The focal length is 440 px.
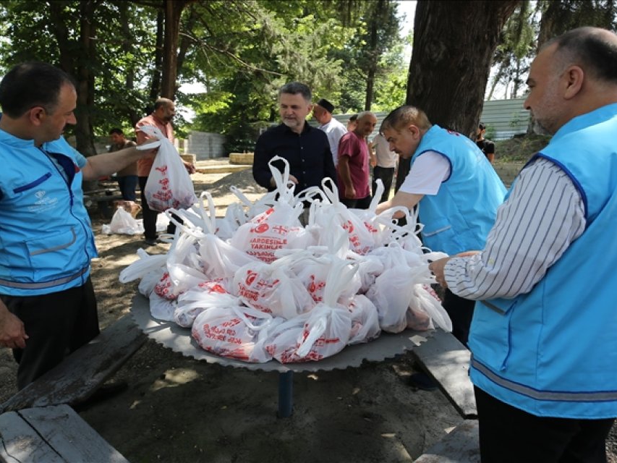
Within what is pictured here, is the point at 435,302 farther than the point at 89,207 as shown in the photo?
No

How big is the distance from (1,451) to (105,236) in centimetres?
600

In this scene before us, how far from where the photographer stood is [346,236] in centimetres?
192

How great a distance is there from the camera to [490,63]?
157 inches

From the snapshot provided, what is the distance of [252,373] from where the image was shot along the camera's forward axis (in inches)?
129

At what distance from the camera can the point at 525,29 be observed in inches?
447

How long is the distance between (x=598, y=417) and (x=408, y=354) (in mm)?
2357

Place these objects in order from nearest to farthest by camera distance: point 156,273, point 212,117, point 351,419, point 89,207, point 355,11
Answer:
point 156,273 → point 351,419 → point 355,11 → point 89,207 → point 212,117

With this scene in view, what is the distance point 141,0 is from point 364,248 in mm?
9637

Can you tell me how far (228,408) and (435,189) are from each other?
1.85m

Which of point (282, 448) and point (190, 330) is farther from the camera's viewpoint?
point (282, 448)

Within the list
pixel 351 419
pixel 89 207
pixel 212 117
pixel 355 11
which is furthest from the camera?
pixel 212 117

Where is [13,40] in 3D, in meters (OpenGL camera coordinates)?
(-6.42, 4.14, -9.72)

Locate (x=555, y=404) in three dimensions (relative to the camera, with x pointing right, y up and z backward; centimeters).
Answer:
(65, -45, -116)

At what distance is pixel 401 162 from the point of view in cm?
427

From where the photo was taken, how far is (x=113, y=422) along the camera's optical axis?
2.72m

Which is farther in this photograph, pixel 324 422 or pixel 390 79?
pixel 390 79

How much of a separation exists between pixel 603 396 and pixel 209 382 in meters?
2.57

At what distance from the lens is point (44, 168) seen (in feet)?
6.57

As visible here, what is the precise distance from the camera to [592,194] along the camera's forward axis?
3.43 ft

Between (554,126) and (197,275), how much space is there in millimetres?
1589

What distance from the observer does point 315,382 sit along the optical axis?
3142 mm

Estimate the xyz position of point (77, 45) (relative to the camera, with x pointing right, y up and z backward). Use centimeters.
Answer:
(-491, 396, -951)
